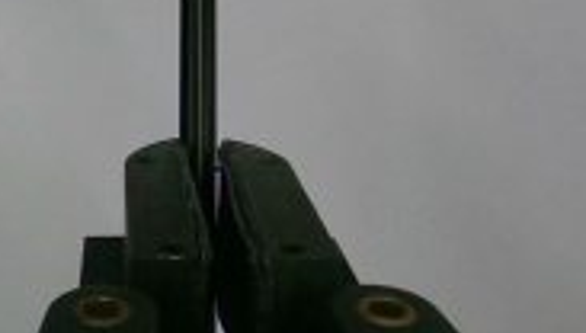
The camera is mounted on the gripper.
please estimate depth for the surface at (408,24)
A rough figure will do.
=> 9 inches
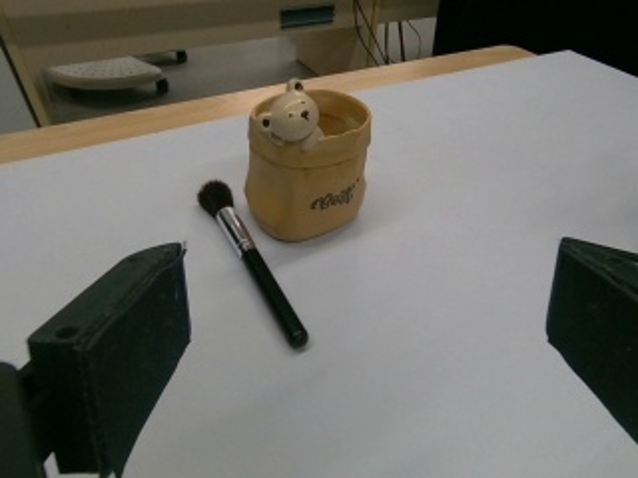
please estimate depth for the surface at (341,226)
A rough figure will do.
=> 12 inches
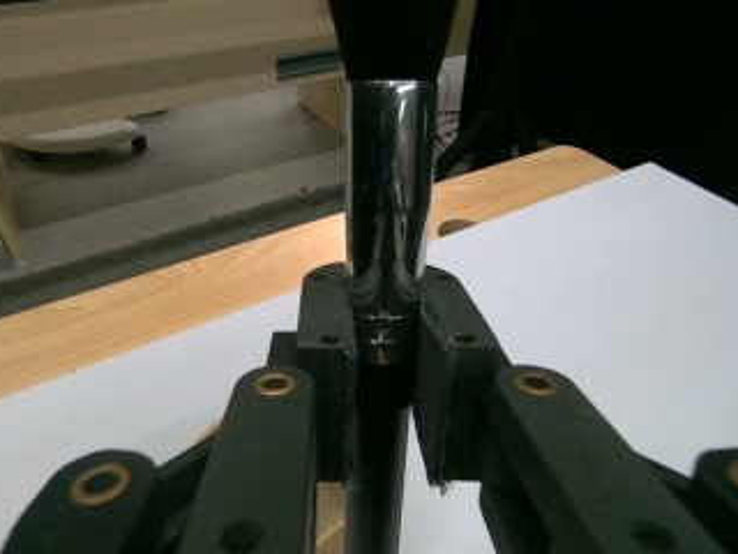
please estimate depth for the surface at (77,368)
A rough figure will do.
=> 13 inches
